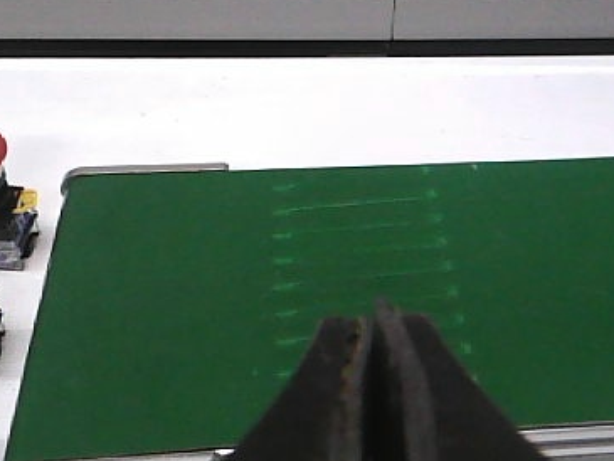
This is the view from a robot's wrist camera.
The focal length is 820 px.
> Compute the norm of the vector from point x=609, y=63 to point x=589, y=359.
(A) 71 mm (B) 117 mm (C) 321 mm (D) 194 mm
(C) 321 mm
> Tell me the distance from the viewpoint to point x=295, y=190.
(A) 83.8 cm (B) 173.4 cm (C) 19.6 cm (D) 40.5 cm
(D) 40.5 cm
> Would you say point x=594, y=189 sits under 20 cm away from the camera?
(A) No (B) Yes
(A) No
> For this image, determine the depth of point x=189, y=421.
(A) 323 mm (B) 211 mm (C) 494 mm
(A) 323 mm
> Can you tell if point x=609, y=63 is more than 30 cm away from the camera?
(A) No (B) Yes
(B) Yes
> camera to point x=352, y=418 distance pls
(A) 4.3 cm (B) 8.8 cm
(B) 8.8 cm
